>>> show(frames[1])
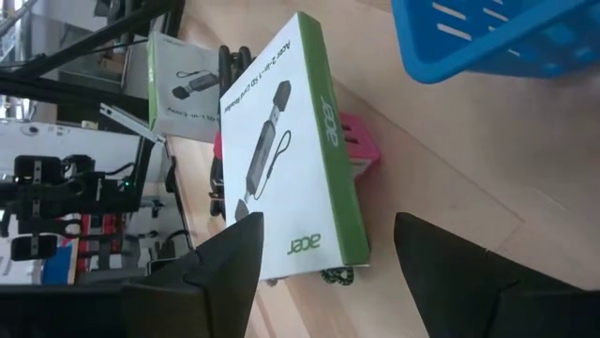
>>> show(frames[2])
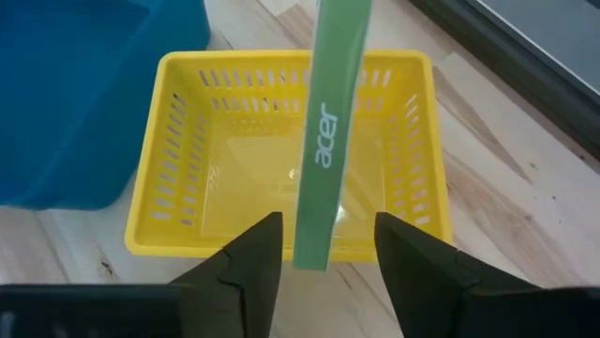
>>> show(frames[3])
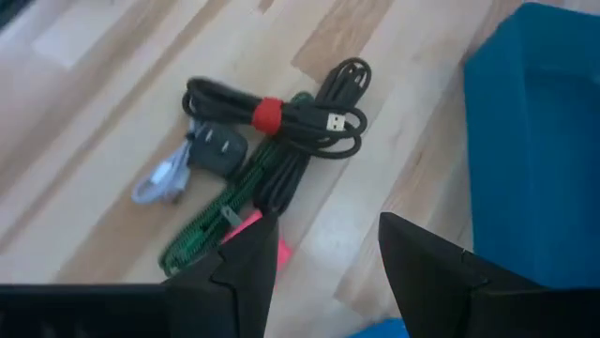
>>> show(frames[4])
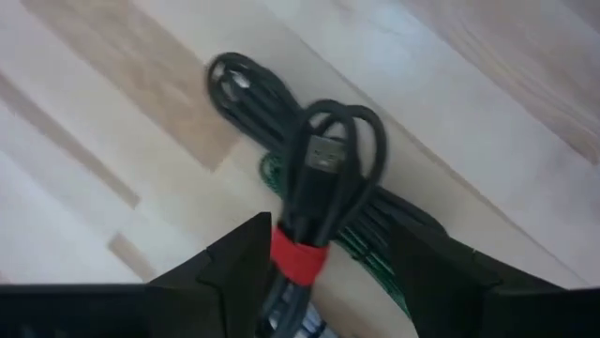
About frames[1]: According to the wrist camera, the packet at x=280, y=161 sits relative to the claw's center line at 1.2 cm up.
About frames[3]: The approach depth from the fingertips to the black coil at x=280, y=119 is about 11.1 cm.
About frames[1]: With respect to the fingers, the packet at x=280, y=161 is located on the left.
